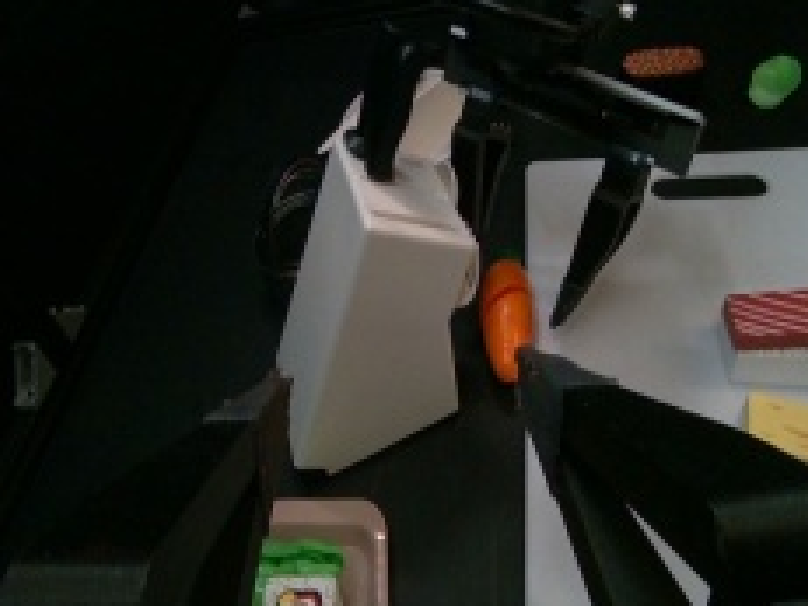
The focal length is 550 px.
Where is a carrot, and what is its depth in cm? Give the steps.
Location: (505, 299)
Edge pixels: (480, 322), (533, 322)
Span in pixels = 533 - 480 = 53 px
Real span ≈ 3.4 cm
Depth = focal length · real span / span in pixels = 550 · 3.4 / 53 = 35.3 cm
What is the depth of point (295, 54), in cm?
67.1
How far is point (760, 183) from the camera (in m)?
0.42
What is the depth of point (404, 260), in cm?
27.8
